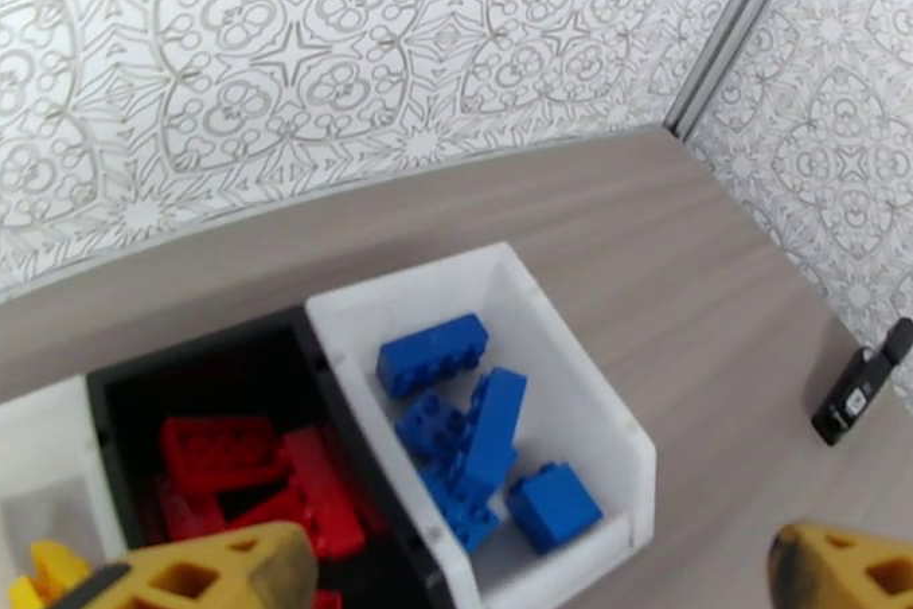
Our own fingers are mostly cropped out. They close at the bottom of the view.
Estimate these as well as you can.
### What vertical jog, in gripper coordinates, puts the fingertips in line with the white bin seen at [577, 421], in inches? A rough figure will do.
down: 4

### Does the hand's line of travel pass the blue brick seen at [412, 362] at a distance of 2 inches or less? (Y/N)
N

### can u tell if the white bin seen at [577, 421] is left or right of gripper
right

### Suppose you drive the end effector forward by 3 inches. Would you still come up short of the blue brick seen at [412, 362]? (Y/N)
Y

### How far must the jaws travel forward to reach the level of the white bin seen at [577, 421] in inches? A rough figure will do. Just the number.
7

